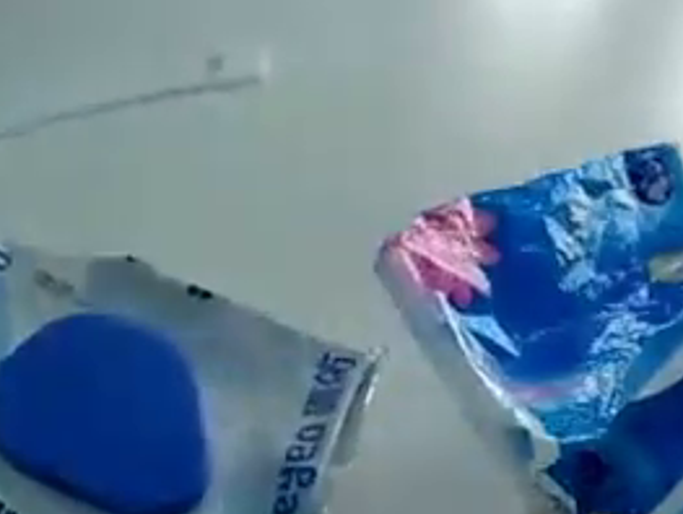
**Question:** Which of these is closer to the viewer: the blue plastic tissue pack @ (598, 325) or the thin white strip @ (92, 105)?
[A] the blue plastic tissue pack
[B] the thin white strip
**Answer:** [A] the blue plastic tissue pack

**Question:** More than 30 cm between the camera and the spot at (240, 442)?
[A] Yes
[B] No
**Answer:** [B] No

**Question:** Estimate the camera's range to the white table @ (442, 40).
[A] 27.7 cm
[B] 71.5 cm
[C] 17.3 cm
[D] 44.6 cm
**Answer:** [D] 44.6 cm

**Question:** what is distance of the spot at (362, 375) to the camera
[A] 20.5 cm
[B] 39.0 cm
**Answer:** [A] 20.5 cm

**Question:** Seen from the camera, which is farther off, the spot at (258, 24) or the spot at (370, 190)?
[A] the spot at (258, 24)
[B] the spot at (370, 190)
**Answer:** [A] the spot at (258, 24)

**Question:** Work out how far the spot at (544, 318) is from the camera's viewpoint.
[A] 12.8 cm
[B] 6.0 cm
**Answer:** [A] 12.8 cm

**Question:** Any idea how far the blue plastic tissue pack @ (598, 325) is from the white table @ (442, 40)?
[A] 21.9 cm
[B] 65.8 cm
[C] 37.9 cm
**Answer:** [C] 37.9 cm

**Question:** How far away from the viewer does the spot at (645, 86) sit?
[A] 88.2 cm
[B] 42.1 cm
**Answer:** [B] 42.1 cm

